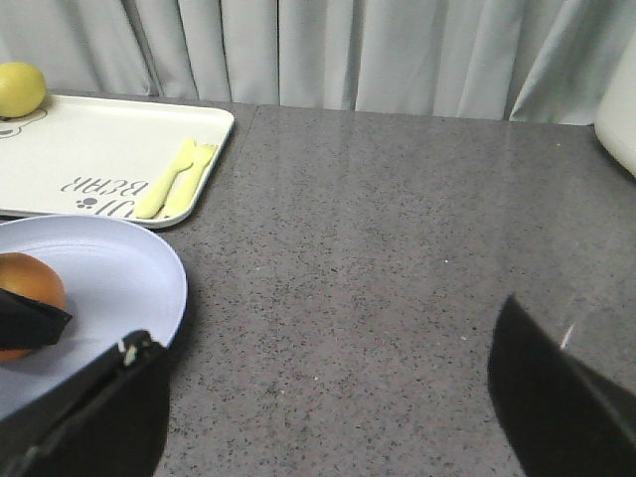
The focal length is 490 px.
(1) Checking: how far is the tray at (100, 159) from the plate at (110, 278) (cm)? Roughly is fine.
Solution: 21
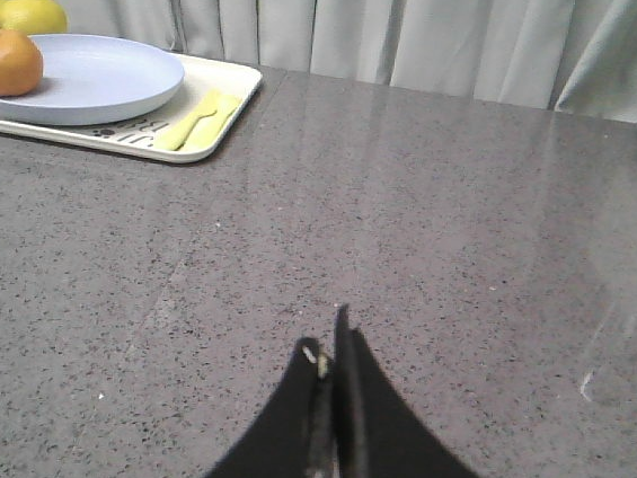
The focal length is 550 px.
(2) Checking: how far is pixel (32, 94) from the pale yellow utensil at (195, 121) (cm)? Roughly is fine.
Solution: 18
